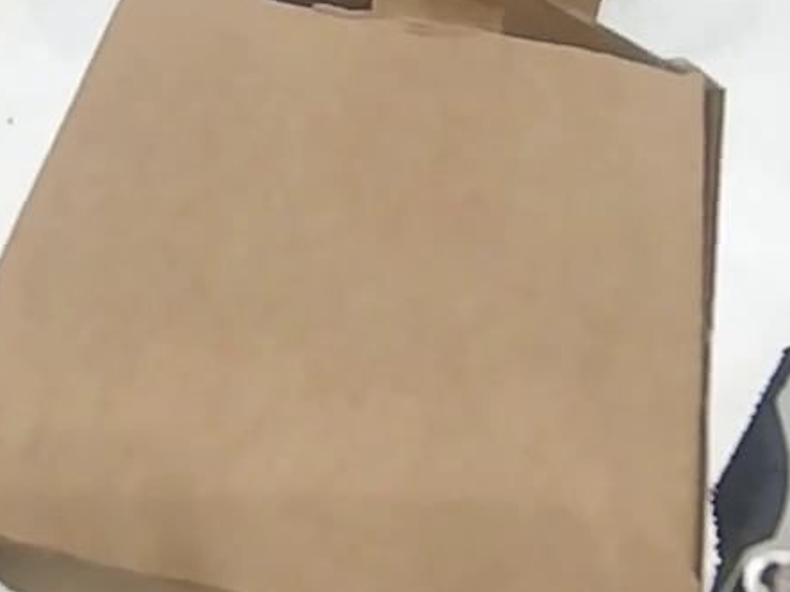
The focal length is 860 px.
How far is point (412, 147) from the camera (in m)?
0.103
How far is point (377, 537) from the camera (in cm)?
8.2
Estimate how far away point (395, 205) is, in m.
0.099
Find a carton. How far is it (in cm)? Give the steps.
Position in the image: (357, 325)
Opposite edges: (21, 213), (708, 369)
Span in the image = √((708 − 21)² + (369 − 213)²) = 704 px
Actual span ≈ 7.9 cm
Distance = focal length × actual span / span in the image = 860 × 7.9 / 704 = 9.7 cm
